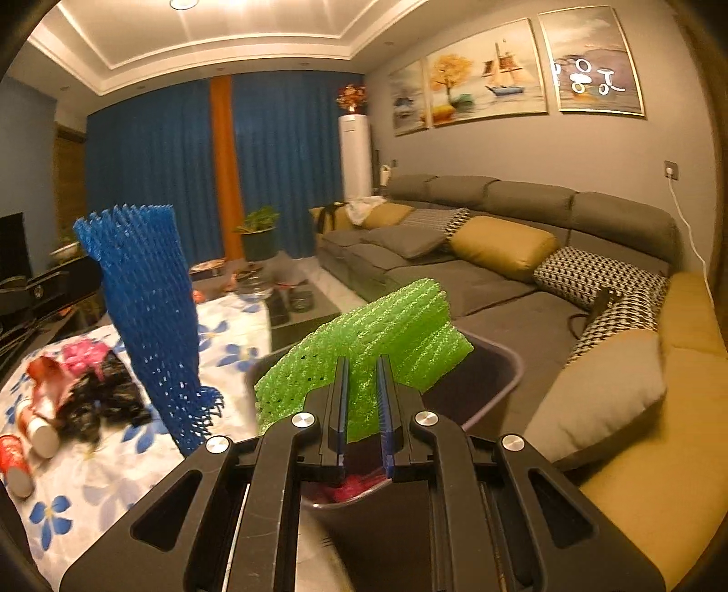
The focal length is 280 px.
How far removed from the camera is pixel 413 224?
6.536 feet

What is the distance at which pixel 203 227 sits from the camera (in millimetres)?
2736

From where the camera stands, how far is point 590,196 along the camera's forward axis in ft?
3.474

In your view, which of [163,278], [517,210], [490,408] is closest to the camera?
[163,278]

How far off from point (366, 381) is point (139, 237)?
0.136 metres

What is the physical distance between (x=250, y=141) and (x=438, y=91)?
206.5cm

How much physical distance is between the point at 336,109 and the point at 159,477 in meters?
3.704

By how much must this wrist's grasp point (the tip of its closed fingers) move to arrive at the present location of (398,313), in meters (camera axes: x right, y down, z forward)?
(0.016, -0.030, 0.003)

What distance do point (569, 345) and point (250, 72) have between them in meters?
3.777

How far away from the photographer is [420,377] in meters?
0.121

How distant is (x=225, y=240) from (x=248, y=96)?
174.5cm

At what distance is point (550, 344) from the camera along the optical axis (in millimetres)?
751

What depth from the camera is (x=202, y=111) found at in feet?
7.448

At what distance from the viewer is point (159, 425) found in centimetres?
25.7

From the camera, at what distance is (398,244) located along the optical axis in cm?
177.9

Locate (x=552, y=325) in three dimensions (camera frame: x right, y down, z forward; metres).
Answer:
(0.691, 0.099, 0.850)

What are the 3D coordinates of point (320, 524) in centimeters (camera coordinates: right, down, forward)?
(-3.0, 16.6, 15.6)

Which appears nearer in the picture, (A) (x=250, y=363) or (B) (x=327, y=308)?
(A) (x=250, y=363)

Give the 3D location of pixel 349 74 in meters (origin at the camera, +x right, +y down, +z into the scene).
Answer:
(-0.166, -2.887, 2.792)

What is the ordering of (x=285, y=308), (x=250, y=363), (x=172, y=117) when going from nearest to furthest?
1. (x=250, y=363)
2. (x=285, y=308)
3. (x=172, y=117)

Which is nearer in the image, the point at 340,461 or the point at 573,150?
the point at 340,461

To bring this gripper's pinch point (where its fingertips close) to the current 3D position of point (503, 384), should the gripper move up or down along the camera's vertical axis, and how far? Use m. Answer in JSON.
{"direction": "down", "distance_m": 0.046}

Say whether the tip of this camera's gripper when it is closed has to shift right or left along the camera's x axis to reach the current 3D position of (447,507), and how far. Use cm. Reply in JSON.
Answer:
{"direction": "right", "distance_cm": 1.7}

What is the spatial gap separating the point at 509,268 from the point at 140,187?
353.2 cm

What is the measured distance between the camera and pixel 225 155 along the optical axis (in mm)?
2584

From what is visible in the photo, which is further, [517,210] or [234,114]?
[234,114]

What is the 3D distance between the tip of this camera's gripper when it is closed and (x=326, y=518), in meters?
0.110
